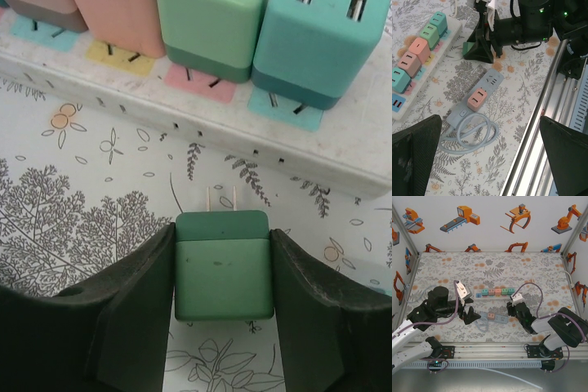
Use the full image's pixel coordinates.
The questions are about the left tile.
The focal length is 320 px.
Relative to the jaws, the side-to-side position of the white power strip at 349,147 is six centimetres to the right.
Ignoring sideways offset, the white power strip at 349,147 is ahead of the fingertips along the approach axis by three centimetres.
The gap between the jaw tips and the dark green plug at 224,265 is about two centimetres.
